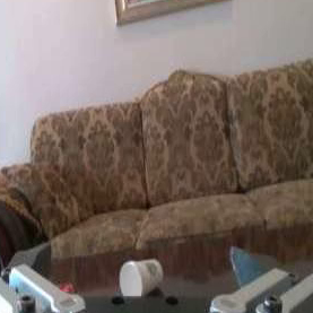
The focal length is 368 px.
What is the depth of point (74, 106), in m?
2.69
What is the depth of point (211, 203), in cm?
189.3
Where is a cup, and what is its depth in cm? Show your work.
Location: (140, 277)
Endpoints: (119, 277), (163, 277)
Size in the image = 163 − 119 = 44 px
Physical size ≈ 11.1 cm
Depth = focal length × physical size ÷ size in the image = 368 × 11.1 ÷ 44 = 92.8 cm
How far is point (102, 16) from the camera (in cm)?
264.1
